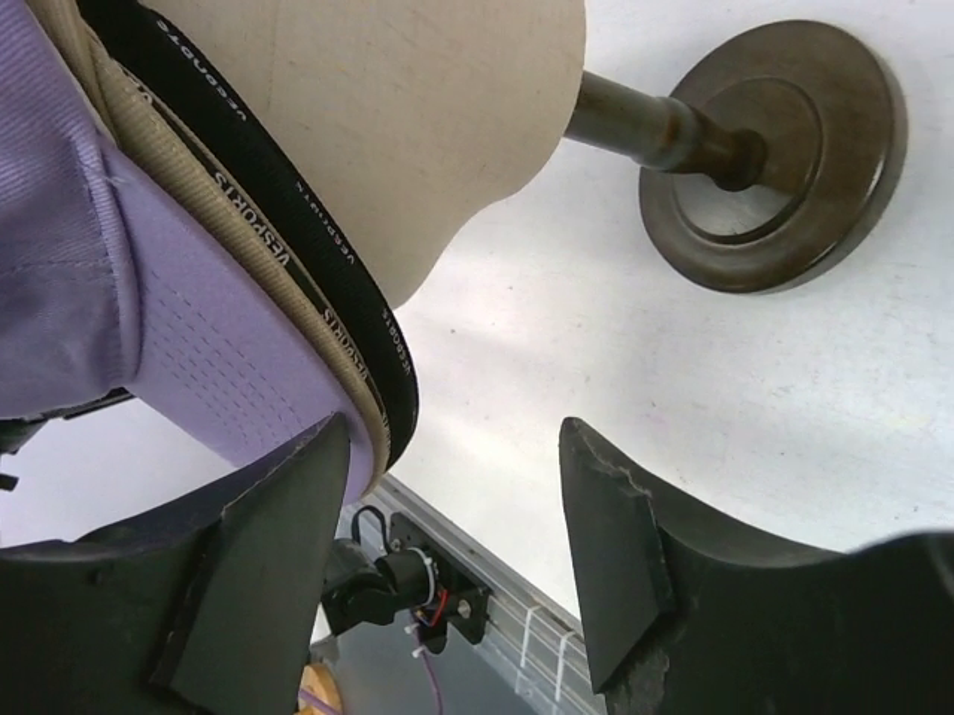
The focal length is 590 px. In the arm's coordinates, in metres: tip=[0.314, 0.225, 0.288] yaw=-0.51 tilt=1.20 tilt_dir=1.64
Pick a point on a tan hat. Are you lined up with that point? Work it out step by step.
Tan hat: pixel (415, 110)
Going straight down, the gripper lands at: (881, 405)
Gap right in the image ≈ -0.011 m
Gap up in the image ≈ 0.085 m
Image right, in the arm's axes = (cos(yaw), sin(yaw)) = (cos(-0.51), sin(-0.51)) = (0.873, -0.488)
Image up, in the arm's axes = (-sin(yaw), cos(yaw)) = (0.488, 0.873)
Move = gap right × image right + gap up × image up = -0.011 × (0.873, -0.488) + 0.085 × (0.488, 0.873) = (0.032, 0.080) m
New position = tip + move = (0.314, 0.225) + (0.032, 0.080) = (0.346, 0.305) m
Distance to move = √(0.032² + 0.080²) = 0.086 m
Lined up (within 0.02 m)? 0.086 ≥ 0.02, so no
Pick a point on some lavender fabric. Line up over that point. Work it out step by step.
Lavender fabric: pixel (121, 297)
Going straight down, the gripper lands at: (881, 405)
Gap right in the image ≈ -0.041 m
Gap up in the image ≈ 0.033 m
Image right, in the arm's axes = (cos(yaw), sin(yaw)) = (cos(-0.51), sin(-0.51)) = (0.873, -0.488)
Image up, in the arm's axes = (-sin(yaw), cos(yaw)) = (0.488, 0.873)
Move = gap right × image right + gap up × image up = -0.041 × (0.873, -0.488) + 0.033 × (0.488, 0.873) = (-0.020, 0.049) m
New position = tip + move = (0.314, 0.225) + (-0.020, 0.049) = (0.294, 0.274) m
Distance to move = √((-0.020)² + 0.049²) = 0.053 m
Lined up to begin with (within 0.02 m)? 0.053 ≥ 0.02, so no
